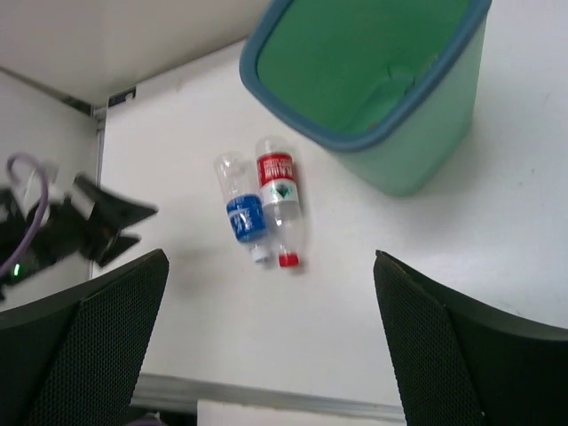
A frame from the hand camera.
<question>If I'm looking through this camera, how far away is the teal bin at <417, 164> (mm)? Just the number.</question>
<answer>418</answer>
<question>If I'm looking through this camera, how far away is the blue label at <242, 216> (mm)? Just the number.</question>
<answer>596</answer>
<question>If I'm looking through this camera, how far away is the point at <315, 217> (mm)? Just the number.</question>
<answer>597</answer>
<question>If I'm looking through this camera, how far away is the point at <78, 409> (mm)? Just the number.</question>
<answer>88</answer>
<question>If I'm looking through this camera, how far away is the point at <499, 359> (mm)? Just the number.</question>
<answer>61</answer>
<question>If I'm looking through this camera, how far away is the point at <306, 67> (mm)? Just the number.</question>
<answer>442</answer>
